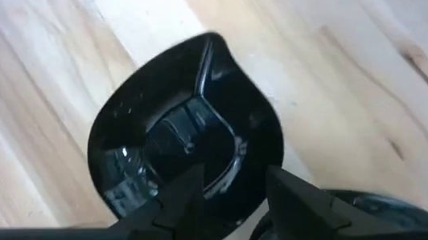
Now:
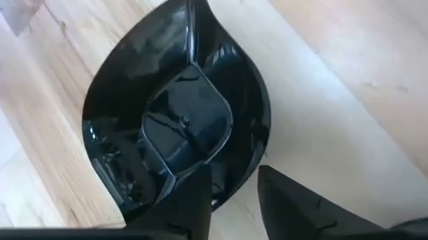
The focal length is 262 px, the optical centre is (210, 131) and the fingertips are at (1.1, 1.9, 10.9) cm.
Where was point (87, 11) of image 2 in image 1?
[23, 1]
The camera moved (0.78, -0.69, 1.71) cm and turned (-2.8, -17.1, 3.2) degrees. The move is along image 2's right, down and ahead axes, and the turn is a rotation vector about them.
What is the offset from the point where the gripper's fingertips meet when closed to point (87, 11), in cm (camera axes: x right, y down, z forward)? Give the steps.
Match in image 1: (23, 1)
Lens distortion: small
With the camera's turn undone = (23, 1) rotated by (2.8, 17.1, -3.2) degrees = (114, 13)
Parallax in x = 114 − 87 = 27 px
Pixels from centre = 114 − 210 = -96 px
Depth = (focal length × move right − pixels from centre × move ahead) / parallax = (262 × 0.78 − (-96) × 1.71) / 27 = (204.36 − (-164.16)) / 27 = 368.52 / 27 = 13.6 cm
Right of the camera = (x − centre x) × depth / focal length = (87 − 210) × 13.6 / 262 = -6.4 cm
Down from the camera = (y − centre y) × depth / focal length = (11 − 131) × 13.6 / 262 = -6.2 cm
Offset = (right, down, depth) − fingertips = (-6.4, -6.2, 13.6) − (1.1, 1.9, 10.9) = (-7.5, -8.1, 2.7) cm
Between the fingers? no
